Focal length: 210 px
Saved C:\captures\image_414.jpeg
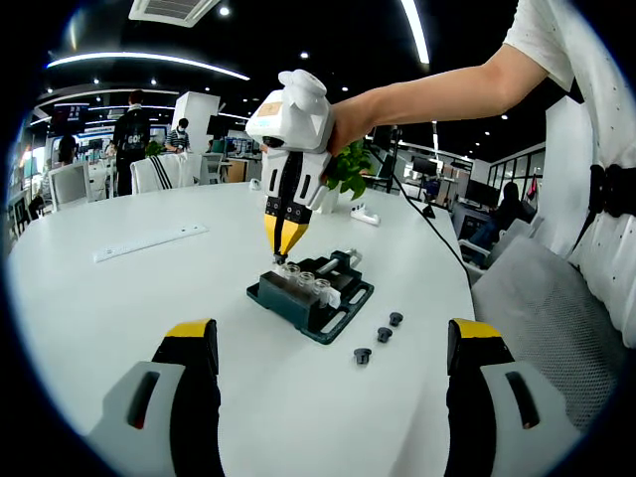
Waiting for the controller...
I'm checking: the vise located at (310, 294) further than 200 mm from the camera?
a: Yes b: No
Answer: a
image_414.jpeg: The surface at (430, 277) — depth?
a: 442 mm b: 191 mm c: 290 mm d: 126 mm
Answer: a
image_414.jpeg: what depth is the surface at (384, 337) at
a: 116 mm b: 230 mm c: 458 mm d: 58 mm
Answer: b
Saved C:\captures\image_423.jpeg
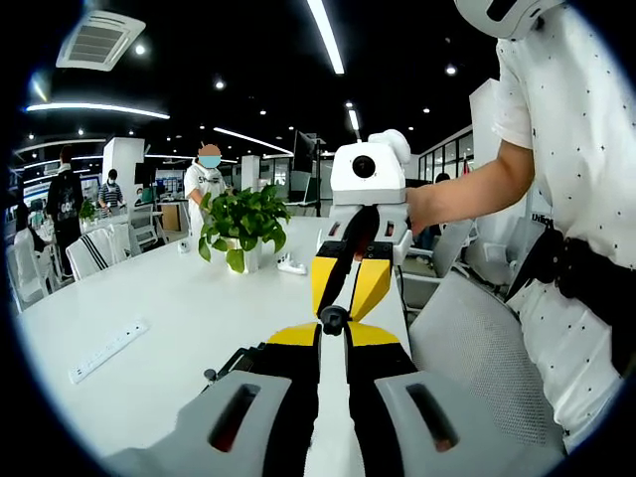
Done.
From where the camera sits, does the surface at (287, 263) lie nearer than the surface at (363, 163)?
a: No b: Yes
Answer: a
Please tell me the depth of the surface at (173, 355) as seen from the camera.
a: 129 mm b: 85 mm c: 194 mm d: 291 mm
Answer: d
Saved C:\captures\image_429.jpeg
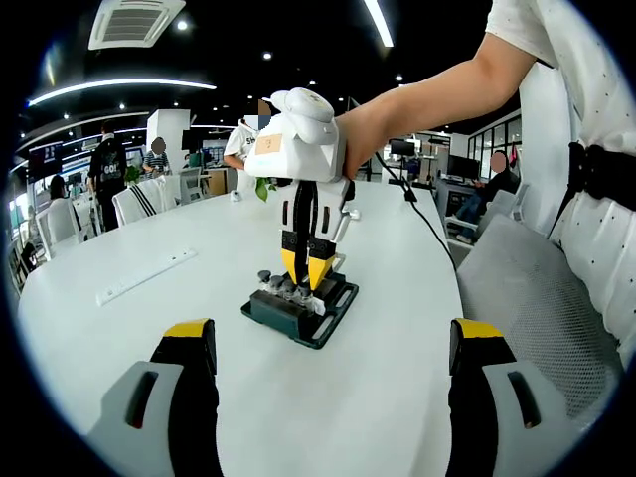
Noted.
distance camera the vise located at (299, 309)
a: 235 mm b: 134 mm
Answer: a
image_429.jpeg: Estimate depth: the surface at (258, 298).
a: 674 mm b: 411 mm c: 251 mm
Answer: c
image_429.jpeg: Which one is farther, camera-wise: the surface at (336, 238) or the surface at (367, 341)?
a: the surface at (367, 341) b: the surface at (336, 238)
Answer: a
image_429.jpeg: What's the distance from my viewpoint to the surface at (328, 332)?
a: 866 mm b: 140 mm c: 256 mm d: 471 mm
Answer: c
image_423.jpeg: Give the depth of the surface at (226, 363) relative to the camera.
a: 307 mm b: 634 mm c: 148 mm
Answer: a
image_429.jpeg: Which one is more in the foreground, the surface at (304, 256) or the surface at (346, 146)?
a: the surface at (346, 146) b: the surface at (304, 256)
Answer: a
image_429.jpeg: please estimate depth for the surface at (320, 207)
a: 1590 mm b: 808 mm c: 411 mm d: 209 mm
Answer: d
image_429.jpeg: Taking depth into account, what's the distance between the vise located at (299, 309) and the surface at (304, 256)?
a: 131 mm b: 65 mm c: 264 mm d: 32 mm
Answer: b
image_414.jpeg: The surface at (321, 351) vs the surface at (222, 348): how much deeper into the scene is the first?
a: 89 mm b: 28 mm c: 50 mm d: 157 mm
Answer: b
